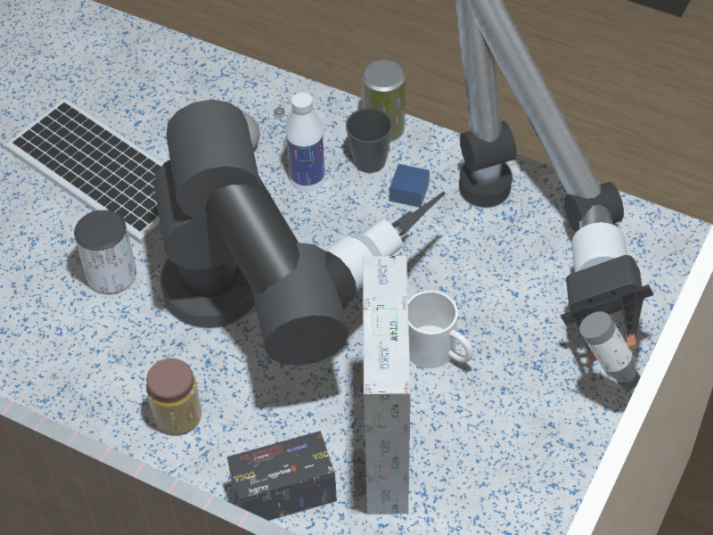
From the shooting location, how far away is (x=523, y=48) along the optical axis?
6.663 feet

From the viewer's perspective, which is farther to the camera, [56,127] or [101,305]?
[56,127]

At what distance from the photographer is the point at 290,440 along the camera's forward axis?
1.887 metres

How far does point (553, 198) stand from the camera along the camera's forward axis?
7.293ft

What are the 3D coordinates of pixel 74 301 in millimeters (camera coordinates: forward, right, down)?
(2124, -410, 50)

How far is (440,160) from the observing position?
227.4 cm

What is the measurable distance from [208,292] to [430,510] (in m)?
0.447

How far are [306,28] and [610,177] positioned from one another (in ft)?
2.639

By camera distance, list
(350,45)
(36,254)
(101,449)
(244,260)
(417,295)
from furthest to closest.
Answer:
1. (350,45)
2. (36,254)
3. (417,295)
4. (244,260)
5. (101,449)

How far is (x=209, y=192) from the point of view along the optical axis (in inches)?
73.81

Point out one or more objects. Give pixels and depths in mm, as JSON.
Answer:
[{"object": "bottle", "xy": [610, 349], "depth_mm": 1866}, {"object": "can", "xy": [386, 92], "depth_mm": 2205}]

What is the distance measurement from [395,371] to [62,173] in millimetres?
796

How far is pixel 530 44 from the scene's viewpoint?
10.987 feet

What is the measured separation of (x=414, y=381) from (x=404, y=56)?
4.763 ft

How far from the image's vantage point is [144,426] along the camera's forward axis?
1.994 m

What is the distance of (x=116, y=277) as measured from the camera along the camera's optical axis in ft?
6.895

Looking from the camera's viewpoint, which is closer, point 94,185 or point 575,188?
point 575,188

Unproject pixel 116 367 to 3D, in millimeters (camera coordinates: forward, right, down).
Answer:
(2053, -338, 141)
